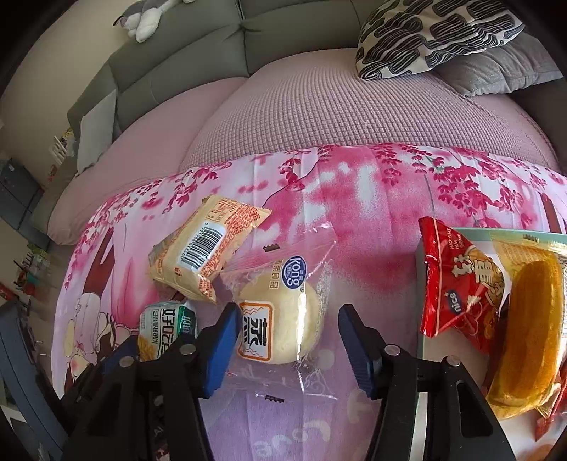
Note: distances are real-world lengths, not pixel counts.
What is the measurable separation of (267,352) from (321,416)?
2.44 inches

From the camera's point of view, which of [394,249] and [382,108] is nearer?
[394,249]

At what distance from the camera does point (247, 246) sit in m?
0.179

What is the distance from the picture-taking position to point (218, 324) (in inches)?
3.63

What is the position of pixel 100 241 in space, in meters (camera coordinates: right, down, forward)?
(-0.306, -0.015, 0.259)

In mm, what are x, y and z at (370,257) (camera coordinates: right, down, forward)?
(59, 5, 146)

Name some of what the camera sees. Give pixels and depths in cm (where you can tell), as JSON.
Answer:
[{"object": "pink sofa cover", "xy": [319, 106], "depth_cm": 25.0}, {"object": "beige packet", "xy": [209, 255], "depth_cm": 13.3}, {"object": "red packet", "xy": [457, 283], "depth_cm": 8.3}, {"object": "black-and-white cushion", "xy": [432, 32]}, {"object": "orange cake packet", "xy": [534, 326]}, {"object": "plush toy", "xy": [149, 17]}]

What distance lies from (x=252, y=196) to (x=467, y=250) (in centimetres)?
18.3

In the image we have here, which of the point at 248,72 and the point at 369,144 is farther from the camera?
the point at 248,72

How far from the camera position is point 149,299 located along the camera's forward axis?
7.29 inches

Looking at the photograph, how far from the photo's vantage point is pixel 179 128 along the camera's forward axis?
42.6 cm

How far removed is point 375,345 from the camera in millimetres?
78

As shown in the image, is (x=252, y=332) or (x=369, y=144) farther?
(x=369, y=144)

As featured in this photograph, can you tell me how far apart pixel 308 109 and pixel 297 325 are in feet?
0.902

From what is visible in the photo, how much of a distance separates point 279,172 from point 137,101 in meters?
0.983

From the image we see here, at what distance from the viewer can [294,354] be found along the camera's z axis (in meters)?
0.102

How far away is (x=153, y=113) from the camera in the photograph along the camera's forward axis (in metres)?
0.595

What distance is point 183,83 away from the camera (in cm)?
57.8
